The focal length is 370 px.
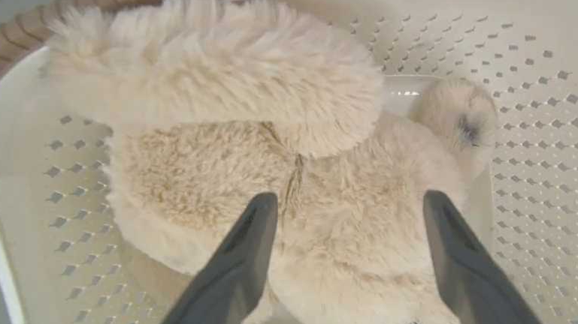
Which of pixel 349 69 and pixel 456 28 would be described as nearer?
pixel 349 69

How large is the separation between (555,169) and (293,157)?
0.530ft

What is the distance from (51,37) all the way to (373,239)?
15.8 centimetres

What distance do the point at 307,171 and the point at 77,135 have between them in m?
0.11

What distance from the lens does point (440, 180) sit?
0.586 feet

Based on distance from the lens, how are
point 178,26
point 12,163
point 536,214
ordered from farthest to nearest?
point 536,214
point 12,163
point 178,26

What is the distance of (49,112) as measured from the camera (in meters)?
0.19

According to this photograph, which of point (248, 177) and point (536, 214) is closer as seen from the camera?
point (248, 177)

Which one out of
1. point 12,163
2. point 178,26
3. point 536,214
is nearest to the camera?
point 178,26

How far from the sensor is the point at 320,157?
0.18 m

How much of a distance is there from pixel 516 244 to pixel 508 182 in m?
0.05

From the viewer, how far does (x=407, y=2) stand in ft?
0.54

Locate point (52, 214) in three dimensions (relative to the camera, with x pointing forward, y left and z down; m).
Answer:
(0.199, 0.113, 0.026)

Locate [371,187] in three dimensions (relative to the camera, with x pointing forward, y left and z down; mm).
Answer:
(175, -39, 12)

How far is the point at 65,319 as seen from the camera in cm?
19.7

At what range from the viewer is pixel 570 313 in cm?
18.8

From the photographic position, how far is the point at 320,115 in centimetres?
16.0

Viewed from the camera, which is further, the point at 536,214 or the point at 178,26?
the point at 536,214

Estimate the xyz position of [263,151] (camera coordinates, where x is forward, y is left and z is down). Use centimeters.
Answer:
(17.5, 1.2, -0.4)

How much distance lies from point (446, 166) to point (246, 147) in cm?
10.1

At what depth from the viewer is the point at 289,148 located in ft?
0.57

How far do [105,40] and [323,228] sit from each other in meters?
0.12

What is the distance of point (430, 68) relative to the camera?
0.23 metres
